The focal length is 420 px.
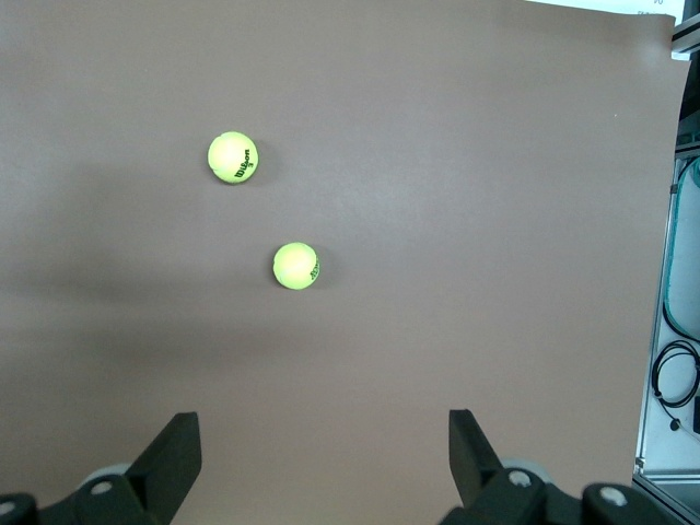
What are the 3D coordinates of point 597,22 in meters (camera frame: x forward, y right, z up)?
(0.675, 0.395, 0.390)

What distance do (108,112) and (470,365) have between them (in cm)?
67.7

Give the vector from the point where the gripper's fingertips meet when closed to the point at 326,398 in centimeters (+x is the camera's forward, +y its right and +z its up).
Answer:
(51.5, -3.1, -15.6)

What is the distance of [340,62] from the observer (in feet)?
2.075

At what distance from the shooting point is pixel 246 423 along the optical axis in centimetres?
66.6

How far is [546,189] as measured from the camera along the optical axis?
0.692 meters

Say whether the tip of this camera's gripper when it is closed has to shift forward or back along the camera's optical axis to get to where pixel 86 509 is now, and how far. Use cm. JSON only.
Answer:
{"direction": "back", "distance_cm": 6.8}

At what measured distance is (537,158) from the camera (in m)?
0.685

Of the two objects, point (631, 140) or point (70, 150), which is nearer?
point (70, 150)

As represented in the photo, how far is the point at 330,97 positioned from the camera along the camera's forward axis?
63.6 centimetres

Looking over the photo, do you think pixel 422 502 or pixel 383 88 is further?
pixel 422 502

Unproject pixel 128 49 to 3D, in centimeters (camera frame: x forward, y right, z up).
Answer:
(59.4, -31.8, 30.4)

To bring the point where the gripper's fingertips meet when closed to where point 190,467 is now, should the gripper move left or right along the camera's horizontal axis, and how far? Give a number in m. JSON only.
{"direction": "left", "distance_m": 0.043}

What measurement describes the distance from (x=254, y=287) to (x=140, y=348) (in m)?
0.194

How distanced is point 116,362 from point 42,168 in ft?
0.979

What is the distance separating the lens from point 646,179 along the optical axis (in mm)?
711

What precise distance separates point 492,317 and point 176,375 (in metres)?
0.512

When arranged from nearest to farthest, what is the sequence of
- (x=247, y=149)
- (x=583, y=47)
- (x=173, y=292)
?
1. (x=247, y=149)
2. (x=173, y=292)
3. (x=583, y=47)

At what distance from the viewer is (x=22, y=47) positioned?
1.897 ft

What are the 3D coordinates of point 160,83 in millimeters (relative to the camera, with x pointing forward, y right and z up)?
(604, -277, 260)

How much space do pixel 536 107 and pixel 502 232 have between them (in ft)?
0.679

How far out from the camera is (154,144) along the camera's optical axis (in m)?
0.611

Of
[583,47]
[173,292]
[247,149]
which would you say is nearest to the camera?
[247,149]

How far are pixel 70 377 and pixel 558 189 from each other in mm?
818

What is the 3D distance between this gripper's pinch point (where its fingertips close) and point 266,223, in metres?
0.507

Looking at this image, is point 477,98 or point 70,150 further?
point 477,98

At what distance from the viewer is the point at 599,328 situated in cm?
72.8
